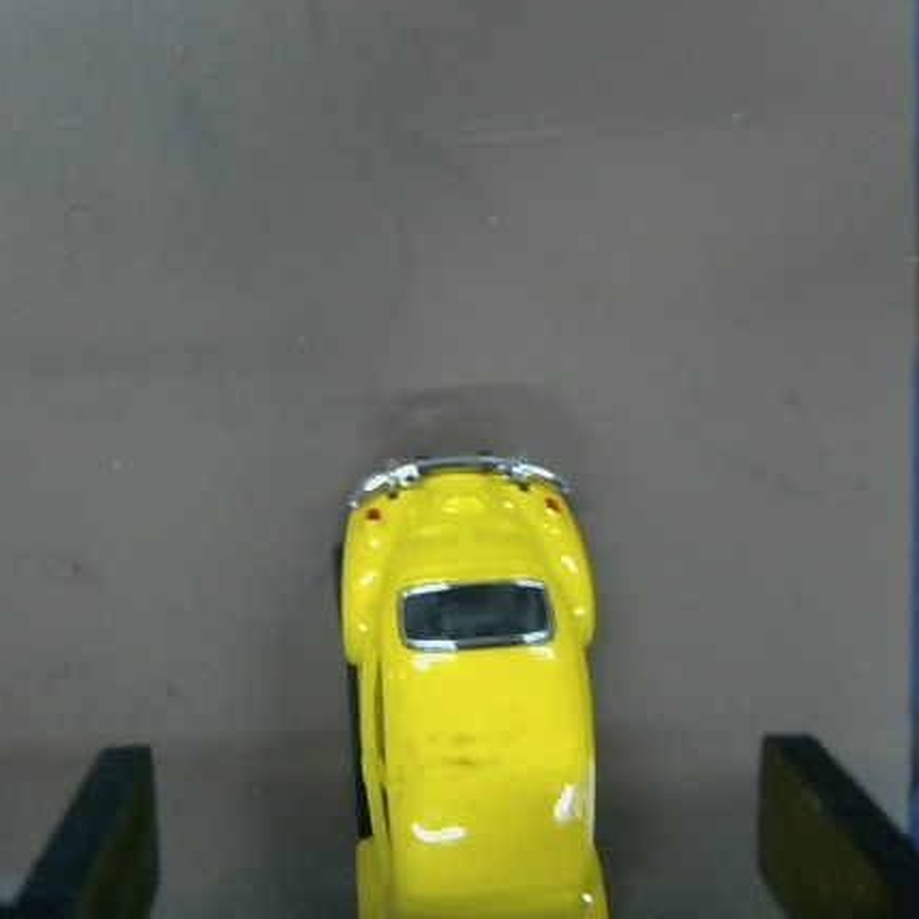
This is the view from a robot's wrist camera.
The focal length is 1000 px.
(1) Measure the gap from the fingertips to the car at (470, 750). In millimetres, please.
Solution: 5 millimetres
